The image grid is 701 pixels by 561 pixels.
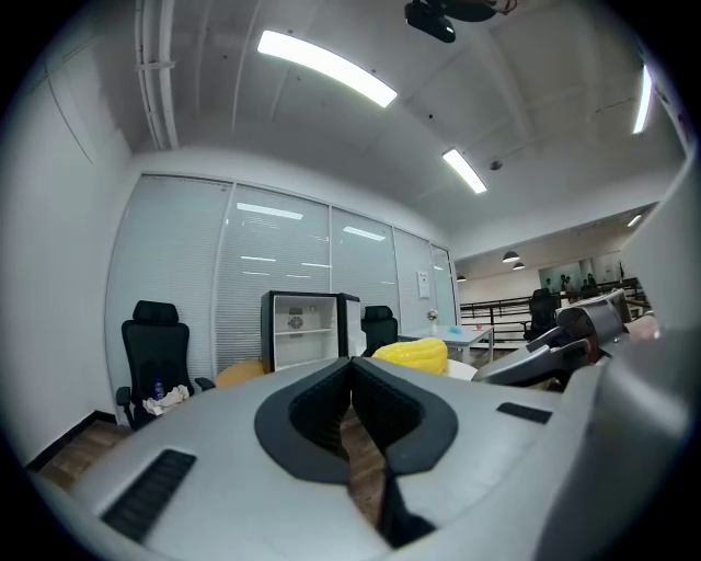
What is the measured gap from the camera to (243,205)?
1.33 metres

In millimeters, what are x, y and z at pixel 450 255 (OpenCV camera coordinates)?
(2399, -548, 3597)

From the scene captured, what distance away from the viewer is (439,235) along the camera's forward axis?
3431 millimetres

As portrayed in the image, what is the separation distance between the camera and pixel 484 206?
310.7cm

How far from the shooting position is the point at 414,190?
2.96m

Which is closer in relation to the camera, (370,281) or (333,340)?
(333,340)

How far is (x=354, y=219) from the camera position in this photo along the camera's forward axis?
205.2 centimetres

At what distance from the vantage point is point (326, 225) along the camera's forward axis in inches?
70.97

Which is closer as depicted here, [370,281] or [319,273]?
[319,273]

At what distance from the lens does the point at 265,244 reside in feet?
4.58

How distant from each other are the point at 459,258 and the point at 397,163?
2.64 metres

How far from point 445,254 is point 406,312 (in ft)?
6.72

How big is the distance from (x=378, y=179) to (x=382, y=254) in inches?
55.31

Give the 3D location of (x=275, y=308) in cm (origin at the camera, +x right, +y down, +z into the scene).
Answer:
(-45.5, 18.1, 94.0)

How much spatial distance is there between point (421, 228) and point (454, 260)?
1503 millimetres

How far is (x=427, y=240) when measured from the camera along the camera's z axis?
300.7 centimetres

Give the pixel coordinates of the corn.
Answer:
(412,354)
